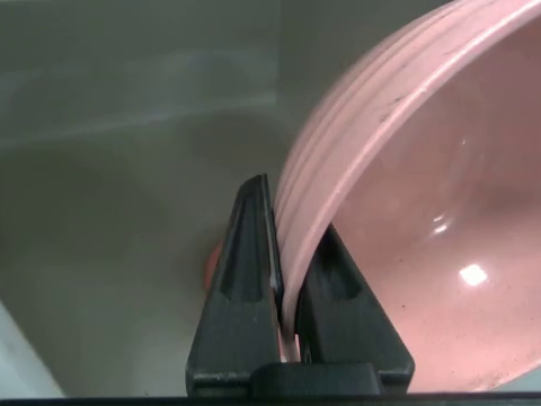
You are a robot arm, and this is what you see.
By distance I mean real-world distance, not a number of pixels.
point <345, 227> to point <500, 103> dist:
7.0 cm.
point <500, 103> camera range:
13.5 cm.
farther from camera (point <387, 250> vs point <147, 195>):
Point <147, 195>.
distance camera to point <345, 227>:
14.6 cm.
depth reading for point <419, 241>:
16.0 cm.
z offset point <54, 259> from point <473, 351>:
20.2 cm.
